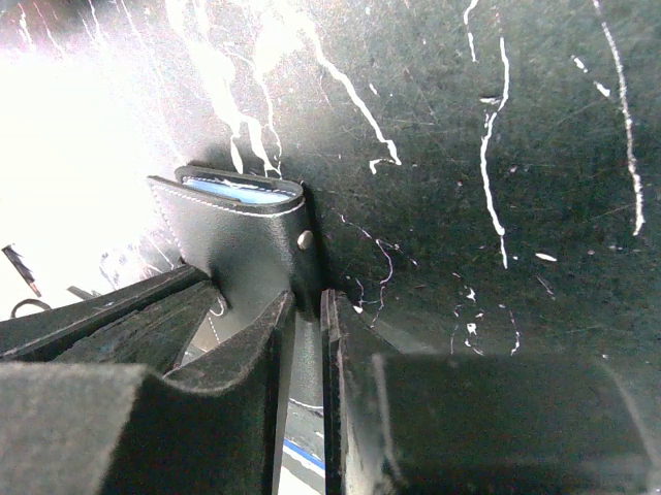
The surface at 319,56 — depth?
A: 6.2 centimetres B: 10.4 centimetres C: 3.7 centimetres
B: 10.4 centimetres

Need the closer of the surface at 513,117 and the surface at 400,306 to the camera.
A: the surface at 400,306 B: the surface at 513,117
B: the surface at 513,117

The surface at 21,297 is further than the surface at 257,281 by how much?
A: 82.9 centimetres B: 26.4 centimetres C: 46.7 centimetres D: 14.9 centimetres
C: 46.7 centimetres

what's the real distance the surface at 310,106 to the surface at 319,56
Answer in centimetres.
1.5 centimetres.

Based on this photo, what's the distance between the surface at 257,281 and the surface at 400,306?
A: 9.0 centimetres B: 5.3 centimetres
B: 5.3 centimetres

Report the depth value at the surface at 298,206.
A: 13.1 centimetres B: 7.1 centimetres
A: 13.1 centimetres

